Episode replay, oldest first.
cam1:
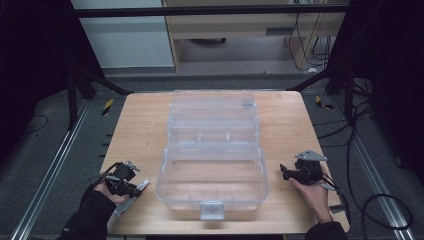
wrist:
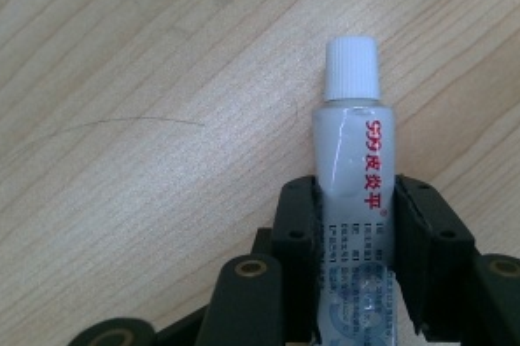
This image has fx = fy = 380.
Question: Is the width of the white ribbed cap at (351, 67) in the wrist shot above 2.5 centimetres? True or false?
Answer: False

